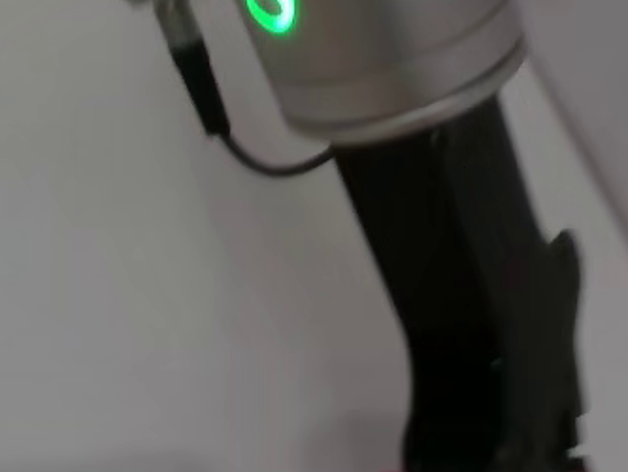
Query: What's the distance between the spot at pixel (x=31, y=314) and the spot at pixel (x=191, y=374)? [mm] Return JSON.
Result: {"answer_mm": 76}
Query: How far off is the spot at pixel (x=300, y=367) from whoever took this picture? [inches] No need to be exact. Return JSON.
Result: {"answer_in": 21}
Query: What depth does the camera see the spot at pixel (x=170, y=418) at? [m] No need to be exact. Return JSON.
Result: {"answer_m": 0.50}
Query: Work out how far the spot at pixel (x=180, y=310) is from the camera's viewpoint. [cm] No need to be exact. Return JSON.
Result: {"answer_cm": 53}
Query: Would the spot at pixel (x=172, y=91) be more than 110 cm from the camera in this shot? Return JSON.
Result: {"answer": false}
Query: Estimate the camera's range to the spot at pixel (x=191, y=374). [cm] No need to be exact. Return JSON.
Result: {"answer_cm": 51}
